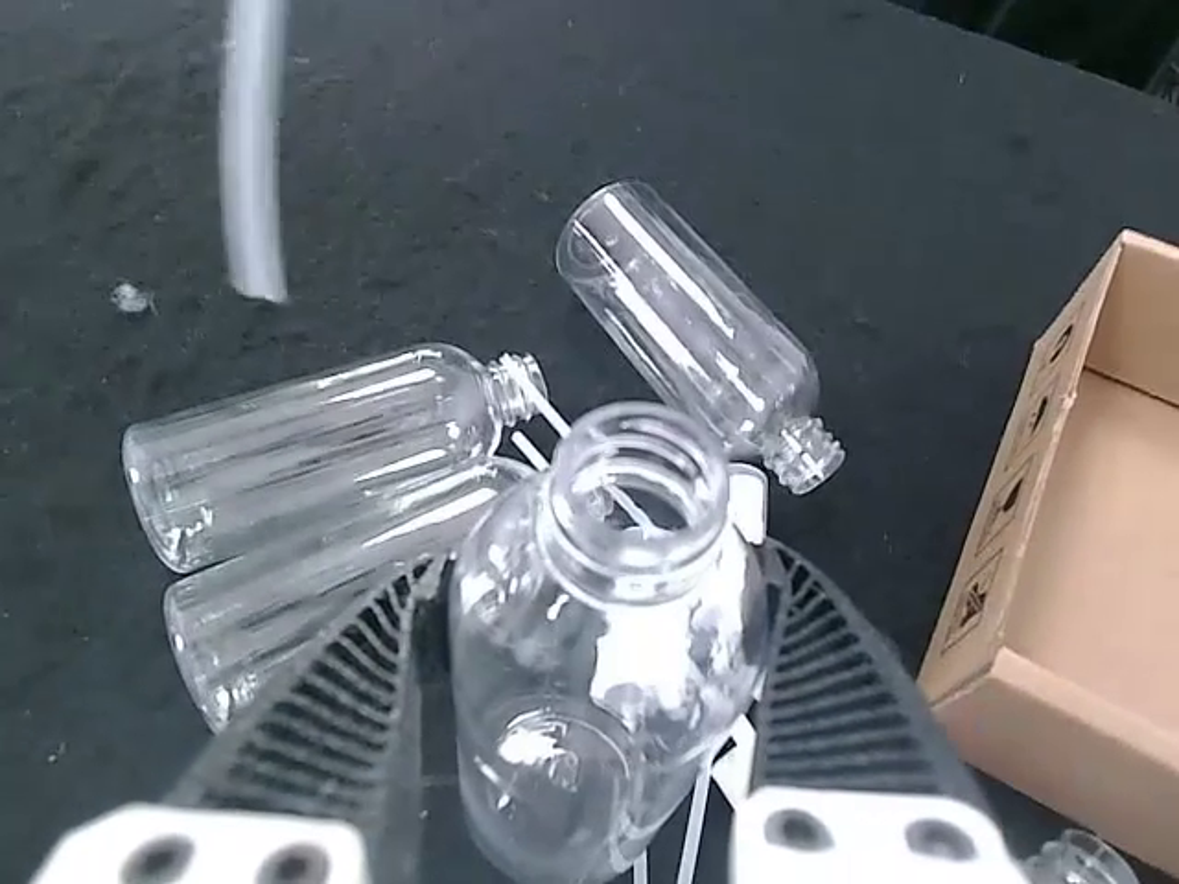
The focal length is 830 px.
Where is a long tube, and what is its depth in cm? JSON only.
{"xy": [255, 28], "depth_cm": 33.9}
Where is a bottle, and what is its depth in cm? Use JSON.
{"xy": [719, 358], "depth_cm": 24.2}
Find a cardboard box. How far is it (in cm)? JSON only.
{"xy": [1038, 639], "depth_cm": 22.3}
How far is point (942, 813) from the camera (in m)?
0.079
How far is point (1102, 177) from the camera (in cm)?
30.3
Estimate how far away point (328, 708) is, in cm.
9.6
